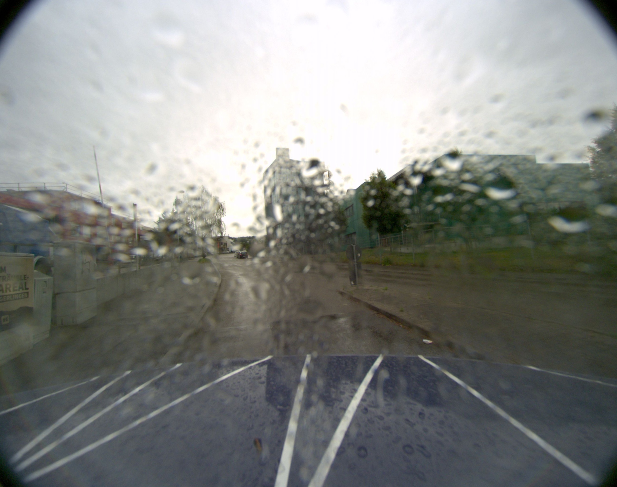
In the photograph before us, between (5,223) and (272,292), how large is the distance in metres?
6.30

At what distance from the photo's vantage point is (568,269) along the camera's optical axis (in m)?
8.88

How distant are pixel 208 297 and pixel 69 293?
3038 mm

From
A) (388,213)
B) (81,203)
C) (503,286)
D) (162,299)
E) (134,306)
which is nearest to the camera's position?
(134,306)

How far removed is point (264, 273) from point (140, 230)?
4194cm

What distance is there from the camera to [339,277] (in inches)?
444

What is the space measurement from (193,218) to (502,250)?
4549cm

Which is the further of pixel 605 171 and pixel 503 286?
pixel 605 171

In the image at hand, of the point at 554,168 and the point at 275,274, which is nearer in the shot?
the point at 275,274

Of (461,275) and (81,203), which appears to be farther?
(81,203)

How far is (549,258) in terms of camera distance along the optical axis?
419 inches

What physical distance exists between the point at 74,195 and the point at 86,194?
1.96m

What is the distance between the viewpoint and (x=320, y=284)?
9.21m

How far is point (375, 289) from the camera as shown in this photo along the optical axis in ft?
26.4

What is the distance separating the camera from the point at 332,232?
26720 mm

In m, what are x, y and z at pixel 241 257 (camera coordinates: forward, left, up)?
(45.91, 14.39, -2.48)

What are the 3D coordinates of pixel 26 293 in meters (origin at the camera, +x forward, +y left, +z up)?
(3.16, 4.14, -0.70)

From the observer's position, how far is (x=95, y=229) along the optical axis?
3065 centimetres

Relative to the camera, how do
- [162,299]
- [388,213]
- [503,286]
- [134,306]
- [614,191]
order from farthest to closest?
1. [388,213]
2. [614,191]
3. [503,286]
4. [162,299]
5. [134,306]

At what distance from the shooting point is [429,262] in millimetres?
12125

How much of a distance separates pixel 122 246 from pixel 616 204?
5713 centimetres

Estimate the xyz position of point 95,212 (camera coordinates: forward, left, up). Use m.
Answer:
(30.79, 30.48, 4.74)

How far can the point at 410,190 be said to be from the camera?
25.4 metres
